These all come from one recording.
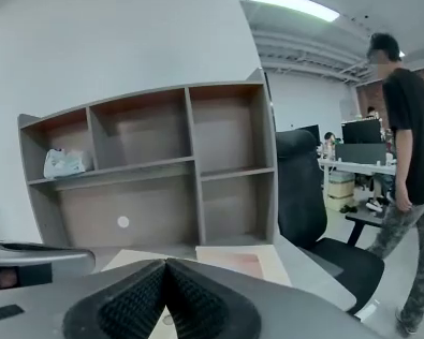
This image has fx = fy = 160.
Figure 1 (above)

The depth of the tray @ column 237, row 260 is 46.9 cm.
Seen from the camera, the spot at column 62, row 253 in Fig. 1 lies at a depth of 8.7 cm.
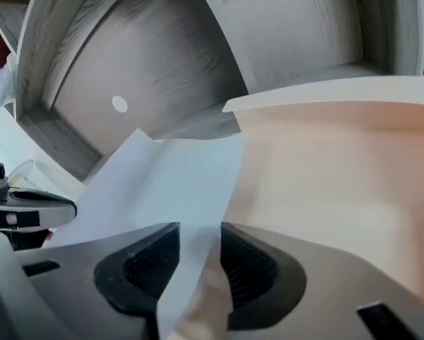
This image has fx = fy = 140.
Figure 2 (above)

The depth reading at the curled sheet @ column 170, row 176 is 18.2 cm.
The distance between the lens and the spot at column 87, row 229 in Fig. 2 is 13.7 cm.
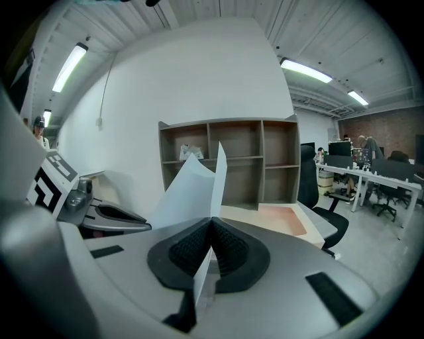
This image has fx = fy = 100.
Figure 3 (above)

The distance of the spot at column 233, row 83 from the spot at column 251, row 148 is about 50.7 cm.
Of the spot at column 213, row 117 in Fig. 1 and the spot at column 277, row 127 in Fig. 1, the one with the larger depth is the spot at column 277, row 127 in Fig. 1.
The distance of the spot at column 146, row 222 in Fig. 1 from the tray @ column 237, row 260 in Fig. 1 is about 36.5 cm.
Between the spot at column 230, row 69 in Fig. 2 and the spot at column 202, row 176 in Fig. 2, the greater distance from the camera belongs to the spot at column 230, row 69 in Fig. 2.
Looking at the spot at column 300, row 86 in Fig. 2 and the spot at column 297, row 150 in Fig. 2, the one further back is the spot at column 297, row 150 in Fig. 2.
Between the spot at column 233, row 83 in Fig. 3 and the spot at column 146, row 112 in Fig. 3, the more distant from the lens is the spot at column 146, row 112 in Fig. 3.
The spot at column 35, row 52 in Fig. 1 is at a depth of 37.8 cm.
